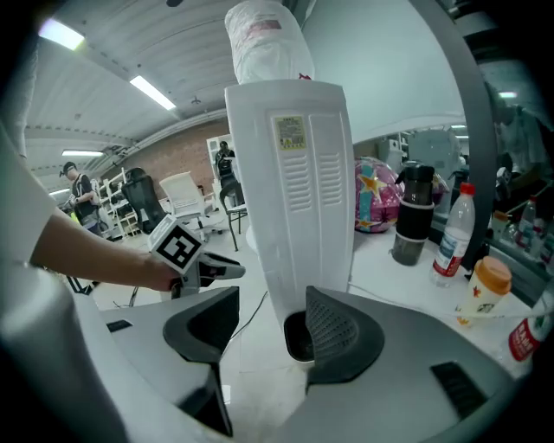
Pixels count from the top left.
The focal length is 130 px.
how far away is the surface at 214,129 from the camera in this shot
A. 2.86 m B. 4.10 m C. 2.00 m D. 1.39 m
A.
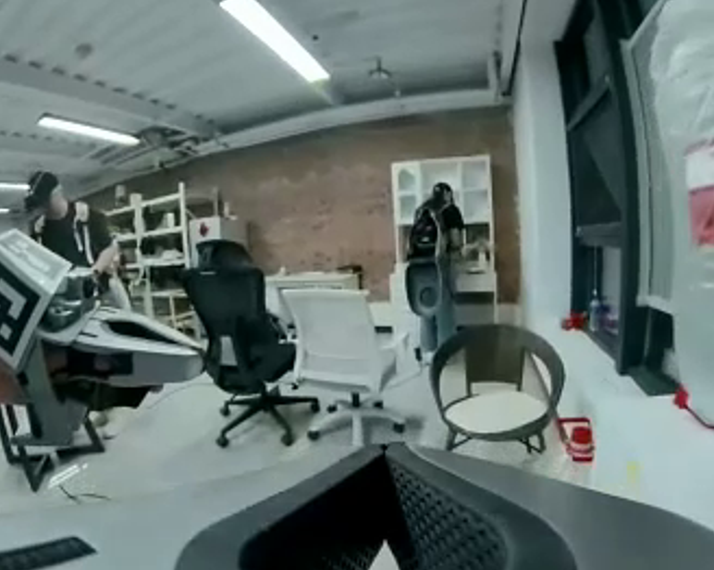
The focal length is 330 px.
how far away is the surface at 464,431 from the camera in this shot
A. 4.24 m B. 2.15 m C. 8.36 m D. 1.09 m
D.
